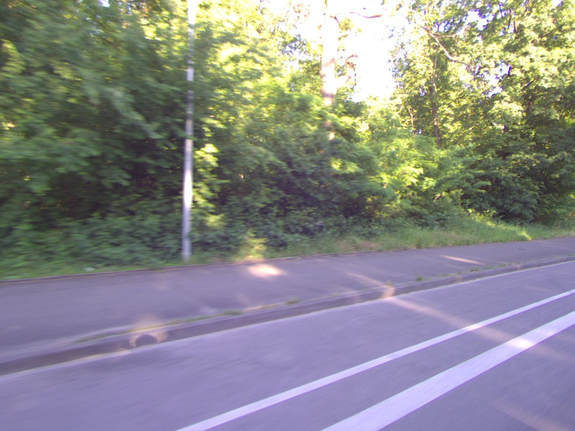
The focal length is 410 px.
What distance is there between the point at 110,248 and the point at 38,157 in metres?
2.11

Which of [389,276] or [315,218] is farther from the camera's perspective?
[315,218]

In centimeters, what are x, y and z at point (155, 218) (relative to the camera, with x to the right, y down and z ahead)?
(-351, 9, 1068)

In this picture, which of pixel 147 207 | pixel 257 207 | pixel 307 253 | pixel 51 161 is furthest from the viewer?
pixel 257 207

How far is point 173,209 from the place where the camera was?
33.6ft

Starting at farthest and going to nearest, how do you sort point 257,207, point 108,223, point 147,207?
1. point 257,207
2. point 147,207
3. point 108,223

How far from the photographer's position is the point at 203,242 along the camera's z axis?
10.2 metres

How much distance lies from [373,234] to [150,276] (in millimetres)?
8926

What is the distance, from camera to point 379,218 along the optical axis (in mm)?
15403

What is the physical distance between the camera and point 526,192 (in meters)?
24.5

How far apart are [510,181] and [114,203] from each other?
22.2 m

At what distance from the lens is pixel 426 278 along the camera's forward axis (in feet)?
28.8

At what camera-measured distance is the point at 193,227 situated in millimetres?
10199

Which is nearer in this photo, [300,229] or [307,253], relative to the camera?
[307,253]

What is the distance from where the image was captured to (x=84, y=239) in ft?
27.1

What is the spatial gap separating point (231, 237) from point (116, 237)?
269cm

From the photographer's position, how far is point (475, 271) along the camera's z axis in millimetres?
10154

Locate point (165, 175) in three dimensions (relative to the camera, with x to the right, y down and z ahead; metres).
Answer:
(-3.07, -0.98, 10.14)

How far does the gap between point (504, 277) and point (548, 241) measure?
11557 millimetres

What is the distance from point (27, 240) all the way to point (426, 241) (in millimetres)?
12462

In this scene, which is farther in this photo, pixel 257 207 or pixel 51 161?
pixel 257 207

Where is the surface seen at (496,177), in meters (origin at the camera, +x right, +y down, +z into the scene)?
(12.95, -2.29, 25.71)

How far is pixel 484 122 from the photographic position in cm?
2601
